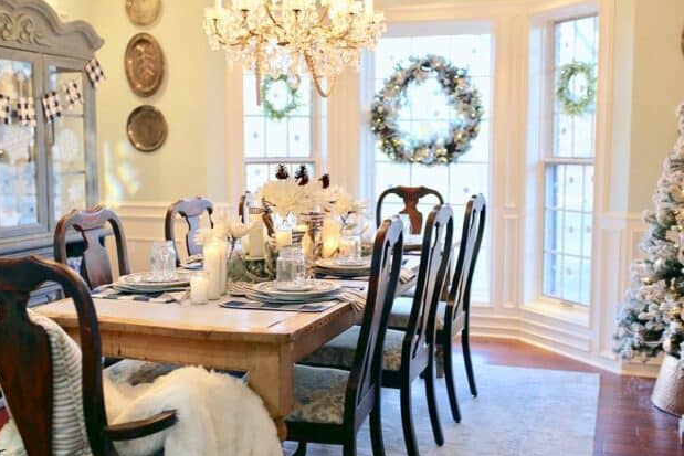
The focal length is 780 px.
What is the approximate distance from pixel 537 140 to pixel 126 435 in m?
4.16

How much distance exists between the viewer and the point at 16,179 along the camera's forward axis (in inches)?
163

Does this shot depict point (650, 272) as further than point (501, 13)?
No

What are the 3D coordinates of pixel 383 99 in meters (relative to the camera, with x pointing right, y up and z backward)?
(0.31, 0.94, -5.72)

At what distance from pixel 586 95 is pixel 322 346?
3038mm

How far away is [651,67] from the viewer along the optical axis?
4.54m

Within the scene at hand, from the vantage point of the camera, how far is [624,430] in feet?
12.4

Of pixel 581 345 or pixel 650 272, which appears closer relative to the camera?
pixel 650 272

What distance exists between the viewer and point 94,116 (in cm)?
474

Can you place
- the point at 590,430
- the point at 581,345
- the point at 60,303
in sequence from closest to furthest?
the point at 60,303
the point at 590,430
the point at 581,345

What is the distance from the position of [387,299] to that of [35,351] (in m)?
1.33

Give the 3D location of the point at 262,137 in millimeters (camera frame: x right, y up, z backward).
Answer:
(-597, 679, -5828)

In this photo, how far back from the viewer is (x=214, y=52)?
551 centimetres

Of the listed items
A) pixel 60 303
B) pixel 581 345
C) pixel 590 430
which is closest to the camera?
pixel 60 303

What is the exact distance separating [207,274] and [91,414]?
979 mm

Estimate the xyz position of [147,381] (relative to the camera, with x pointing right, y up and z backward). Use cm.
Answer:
(-74, -58, -293)

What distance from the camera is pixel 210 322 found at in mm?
2439

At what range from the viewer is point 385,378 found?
3231mm

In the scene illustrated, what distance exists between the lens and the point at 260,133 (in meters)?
5.83

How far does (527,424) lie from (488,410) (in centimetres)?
26

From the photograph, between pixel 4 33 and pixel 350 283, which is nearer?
pixel 350 283

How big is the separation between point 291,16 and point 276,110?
212 centimetres

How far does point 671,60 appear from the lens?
177 inches
